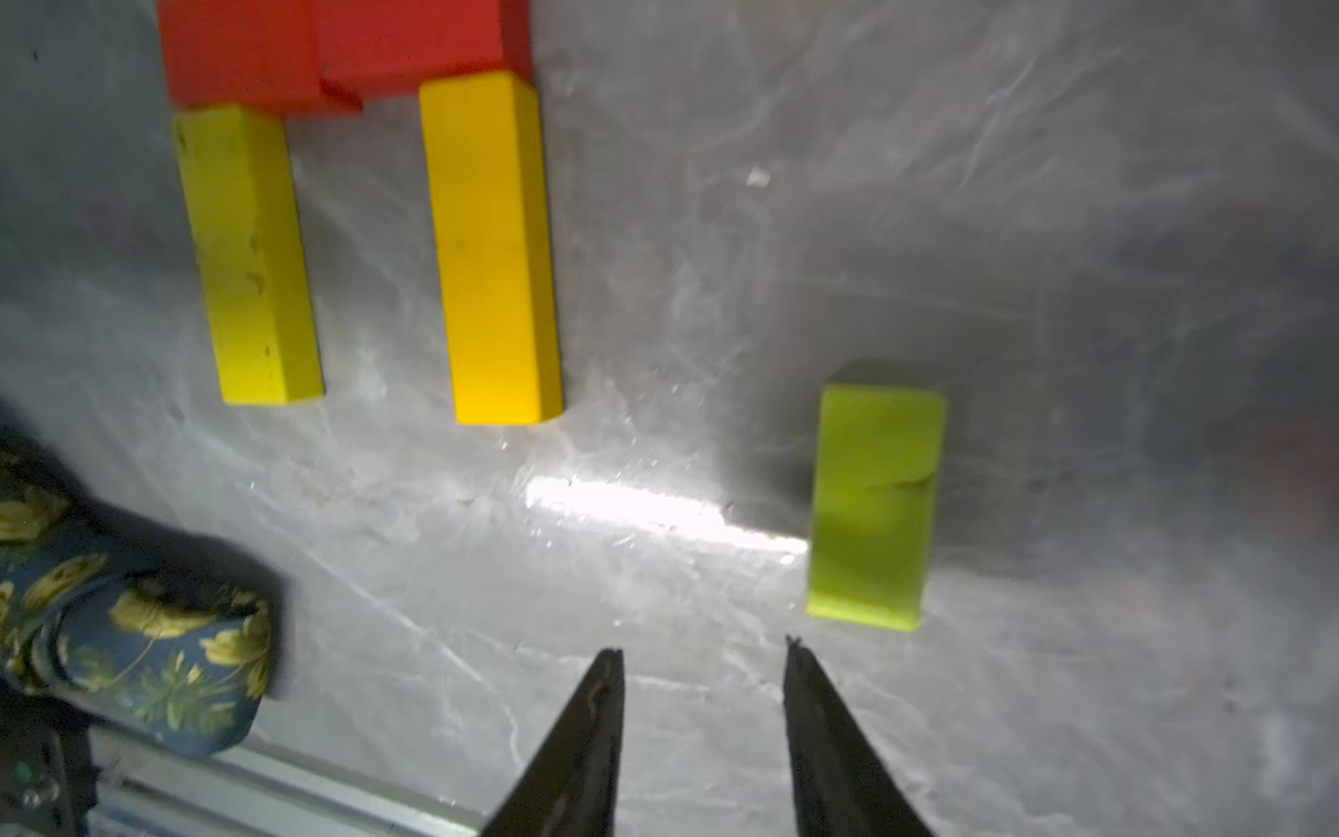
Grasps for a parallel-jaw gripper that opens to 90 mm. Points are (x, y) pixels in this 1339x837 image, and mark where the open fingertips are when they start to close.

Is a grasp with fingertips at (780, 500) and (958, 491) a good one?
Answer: Yes

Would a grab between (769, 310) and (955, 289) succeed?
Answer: No

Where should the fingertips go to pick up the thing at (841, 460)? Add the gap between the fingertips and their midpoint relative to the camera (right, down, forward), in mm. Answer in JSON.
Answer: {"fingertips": [[773, 486], [967, 504]], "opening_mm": 52, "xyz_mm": [50, 23, 133]}

